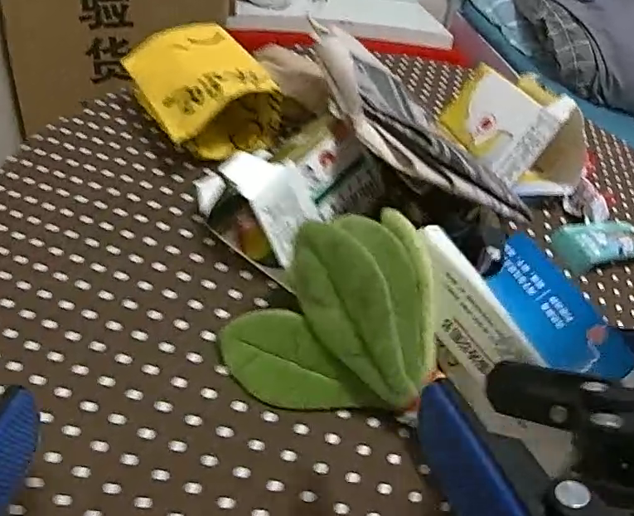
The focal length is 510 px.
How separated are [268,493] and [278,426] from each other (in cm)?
2.6

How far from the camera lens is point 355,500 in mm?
161

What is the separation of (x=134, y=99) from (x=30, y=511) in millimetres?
257

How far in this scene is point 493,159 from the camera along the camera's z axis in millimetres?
285

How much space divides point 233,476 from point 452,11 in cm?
178.9

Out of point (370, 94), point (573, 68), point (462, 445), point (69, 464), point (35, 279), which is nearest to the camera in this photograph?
point (462, 445)

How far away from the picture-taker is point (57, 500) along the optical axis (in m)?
0.14

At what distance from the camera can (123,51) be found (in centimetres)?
89.7

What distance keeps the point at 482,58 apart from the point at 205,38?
54.54 inches

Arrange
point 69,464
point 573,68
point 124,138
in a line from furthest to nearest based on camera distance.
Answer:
1. point 573,68
2. point 124,138
3. point 69,464

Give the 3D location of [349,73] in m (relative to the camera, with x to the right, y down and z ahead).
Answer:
(0.019, -0.092, 0.246)

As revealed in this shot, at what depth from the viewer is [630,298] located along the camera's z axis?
25.7cm

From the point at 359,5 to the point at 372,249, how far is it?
151.1 centimetres

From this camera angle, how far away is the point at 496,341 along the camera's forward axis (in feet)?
0.57

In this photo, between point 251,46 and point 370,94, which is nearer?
point 370,94

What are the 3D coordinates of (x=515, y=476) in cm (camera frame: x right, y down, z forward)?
(3.8, 3.9, 8.2)

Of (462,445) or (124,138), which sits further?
(124,138)

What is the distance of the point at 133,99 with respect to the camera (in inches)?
12.01

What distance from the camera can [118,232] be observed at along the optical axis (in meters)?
0.23

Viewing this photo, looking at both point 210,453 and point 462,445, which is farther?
point 210,453

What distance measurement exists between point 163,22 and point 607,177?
0.83 m

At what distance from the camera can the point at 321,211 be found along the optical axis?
22.5 centimetres

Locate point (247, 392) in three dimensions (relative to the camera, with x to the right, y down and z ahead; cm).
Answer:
(-2.5, 5.0, 18.2)
